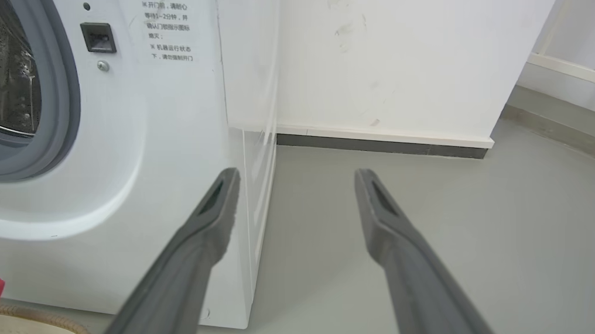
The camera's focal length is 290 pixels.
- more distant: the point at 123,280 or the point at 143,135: The point at 123,280.
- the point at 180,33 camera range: 19.6 centimetres.
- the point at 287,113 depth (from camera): 91.6 centimetres.
